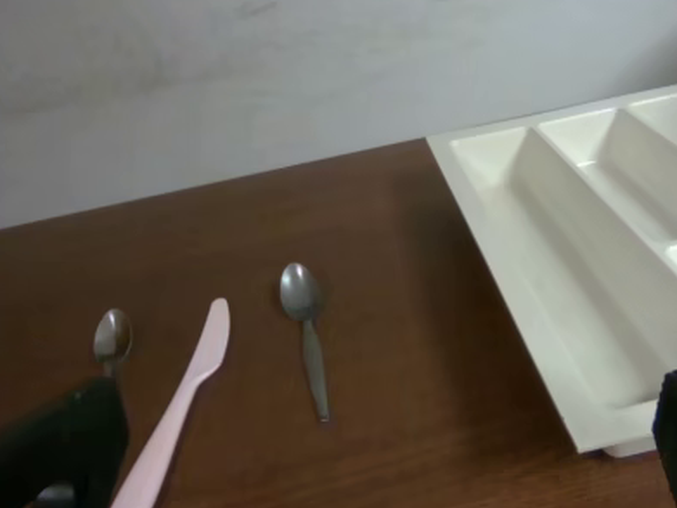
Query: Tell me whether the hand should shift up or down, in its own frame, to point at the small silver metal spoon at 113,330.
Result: Down.
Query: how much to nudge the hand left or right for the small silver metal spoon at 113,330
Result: 201 millimeters left.
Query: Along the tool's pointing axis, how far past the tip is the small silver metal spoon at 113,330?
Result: 248 millimeters.
